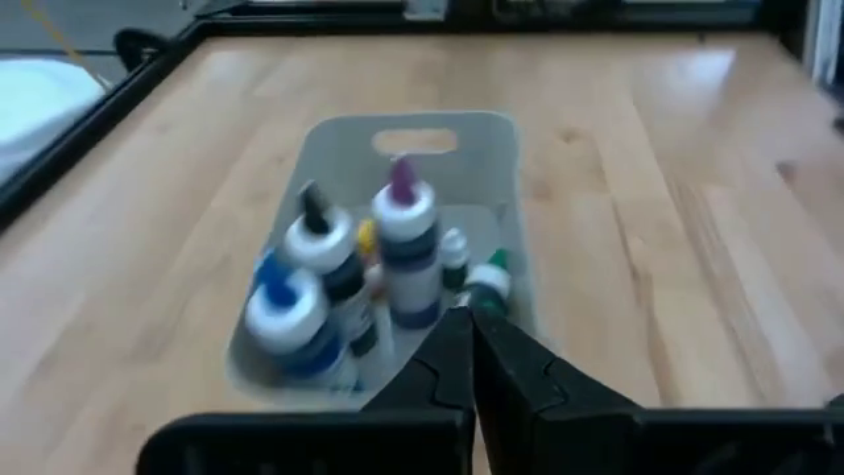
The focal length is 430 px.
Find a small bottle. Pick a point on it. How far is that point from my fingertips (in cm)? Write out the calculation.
Where the fingertips would meet: at (465, 317), depth ≈ 11.0 cm
Small bottle: at (292, 329), depth ≈ 16.6 cm
Ahead = object depth - fingertip depth = 16.6 - 11.0 = 5.6 cm
Right of the fingertips ≈ -6.2 cm
Down from the fingertips ≈ 1.5 cm
Straight-line distance = √(ahead² + right² + down²) = √(5.6² + (-6.2)² + 1.5²) = 8.5 cm
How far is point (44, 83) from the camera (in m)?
0.985
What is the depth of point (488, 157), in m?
0.294
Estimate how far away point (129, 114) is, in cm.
46.3
